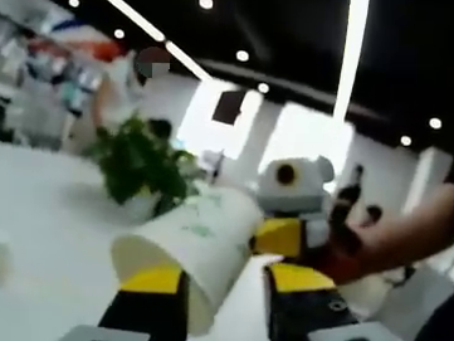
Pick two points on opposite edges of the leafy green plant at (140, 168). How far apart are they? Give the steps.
Physical span ≈ 23.9 cm
Edges: (118, 201), (162, 138)
Span in the image = √((162 − 118)² + (201 − 138)²) = 77 px
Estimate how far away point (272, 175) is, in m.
0.294
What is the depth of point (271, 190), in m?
0.288
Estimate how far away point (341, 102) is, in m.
4.276
